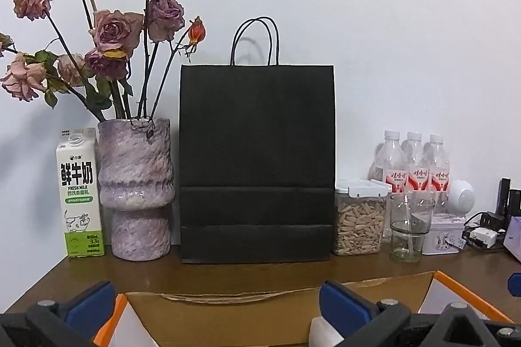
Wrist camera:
estimated width of the black paper bag: 0.251 metres
the black paper bag camera distance: 0.498 metres
